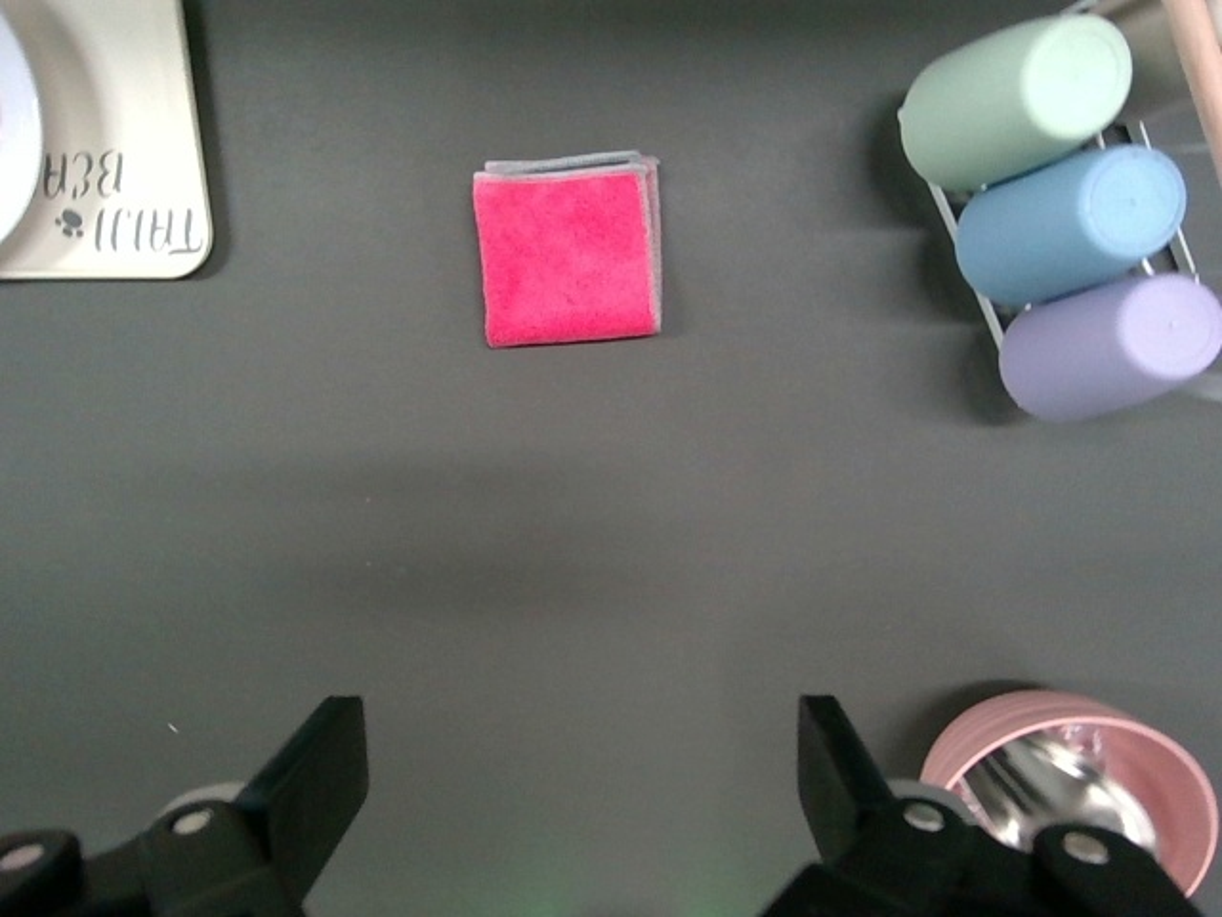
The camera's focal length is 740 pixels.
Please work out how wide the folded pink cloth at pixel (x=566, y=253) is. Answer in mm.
about 121 millimeters

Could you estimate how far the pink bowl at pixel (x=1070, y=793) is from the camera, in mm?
about 517 millimeters

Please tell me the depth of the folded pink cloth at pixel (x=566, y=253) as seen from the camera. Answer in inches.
about 19.5 inches

